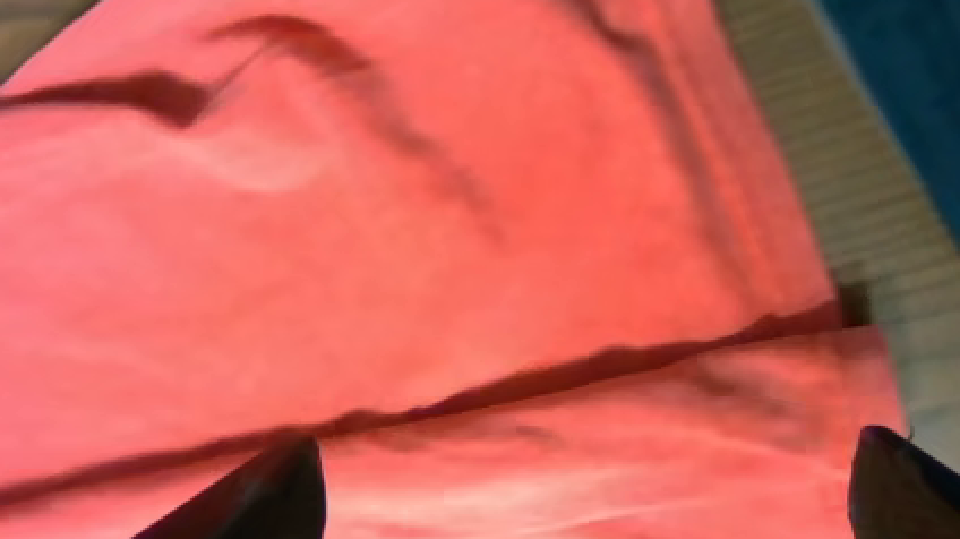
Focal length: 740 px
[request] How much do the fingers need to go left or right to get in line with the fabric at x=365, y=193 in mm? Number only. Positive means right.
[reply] -65
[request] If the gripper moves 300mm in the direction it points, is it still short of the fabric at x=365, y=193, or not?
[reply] No
